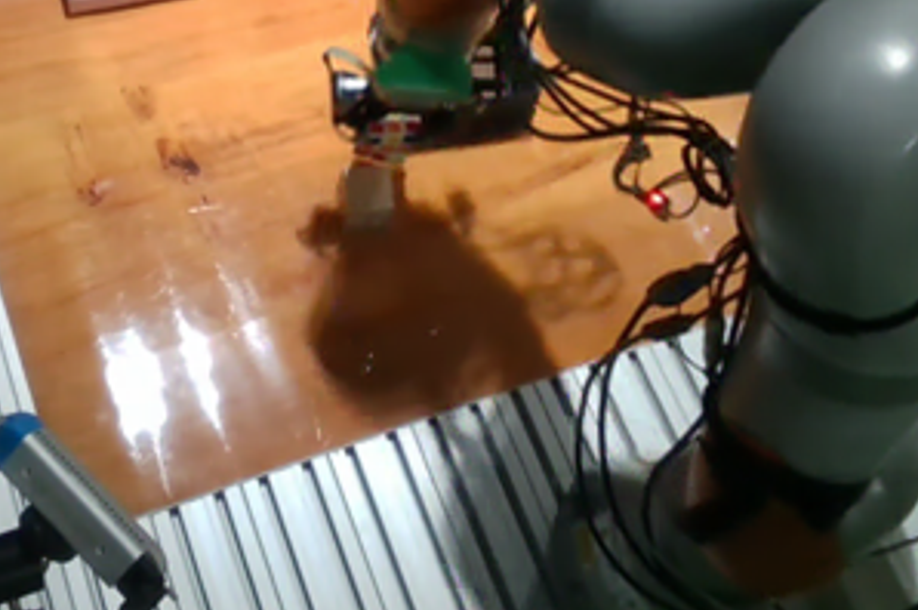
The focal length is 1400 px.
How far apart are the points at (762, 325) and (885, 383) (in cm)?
8.0
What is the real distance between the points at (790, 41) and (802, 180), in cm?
7.6
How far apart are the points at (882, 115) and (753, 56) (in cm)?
16.0
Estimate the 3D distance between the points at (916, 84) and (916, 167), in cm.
4.0
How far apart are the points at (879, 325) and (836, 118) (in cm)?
16.3
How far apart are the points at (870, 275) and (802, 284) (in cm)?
4.6
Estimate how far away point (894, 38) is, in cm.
69.3
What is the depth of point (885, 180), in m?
0.68
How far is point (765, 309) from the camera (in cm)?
86.9
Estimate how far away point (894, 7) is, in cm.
70.6
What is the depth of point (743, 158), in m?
0.73
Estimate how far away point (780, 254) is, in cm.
75.2
